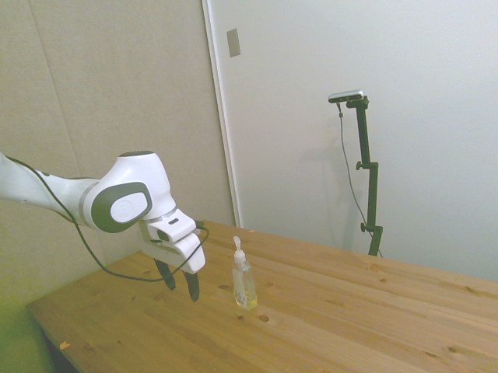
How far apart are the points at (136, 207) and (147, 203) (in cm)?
2.4
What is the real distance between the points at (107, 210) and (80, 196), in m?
0.076
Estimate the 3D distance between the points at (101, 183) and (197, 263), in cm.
23.8
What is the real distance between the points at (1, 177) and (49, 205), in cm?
13.9
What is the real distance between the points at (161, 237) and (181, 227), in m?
0.046
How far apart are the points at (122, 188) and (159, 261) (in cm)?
24.8
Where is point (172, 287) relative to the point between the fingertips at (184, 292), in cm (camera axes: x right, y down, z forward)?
-3.3, -0.6, 2.2
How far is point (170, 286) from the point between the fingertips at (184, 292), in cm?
4.2
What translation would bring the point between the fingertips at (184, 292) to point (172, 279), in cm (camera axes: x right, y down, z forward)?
-3.3, -2.5, 2.1
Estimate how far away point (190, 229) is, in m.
0.619
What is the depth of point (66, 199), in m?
0.579
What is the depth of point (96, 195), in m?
0.526
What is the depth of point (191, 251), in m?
0.612
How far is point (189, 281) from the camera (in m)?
0.666
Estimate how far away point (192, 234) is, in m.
0.628
